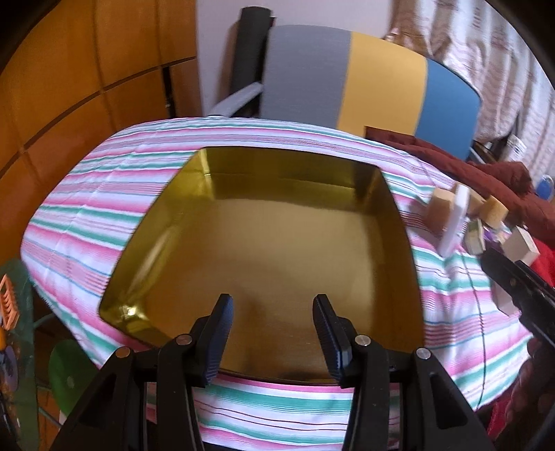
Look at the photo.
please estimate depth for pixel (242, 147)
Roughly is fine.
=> About 29 centimetres.
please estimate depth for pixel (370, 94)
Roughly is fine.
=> About 71 centimetres.
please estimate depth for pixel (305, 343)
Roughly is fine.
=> About 18 centimetres.
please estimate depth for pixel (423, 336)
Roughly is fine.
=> About 13 centimetres.
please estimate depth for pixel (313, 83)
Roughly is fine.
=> About 75 centimetres.
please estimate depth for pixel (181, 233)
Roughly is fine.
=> About 25 centimetres.
